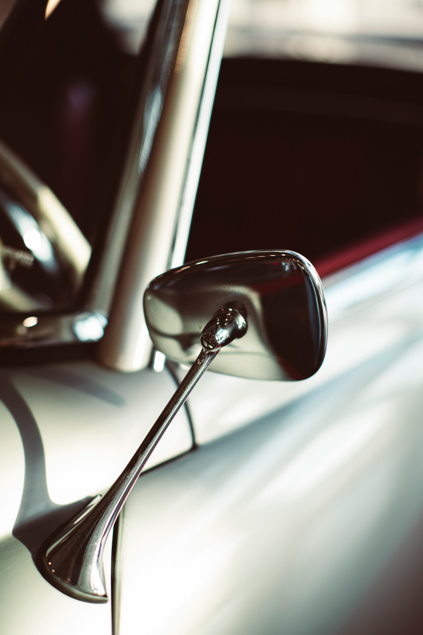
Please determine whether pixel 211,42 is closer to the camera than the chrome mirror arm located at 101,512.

nope

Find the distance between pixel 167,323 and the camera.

Approximately 49.2 centimetres.

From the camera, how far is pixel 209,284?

Close to 46.9 centimetres.

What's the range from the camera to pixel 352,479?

About 60.8 centimetres.

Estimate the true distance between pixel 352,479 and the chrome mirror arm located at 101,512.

They're about 24.6 centimetres apart.

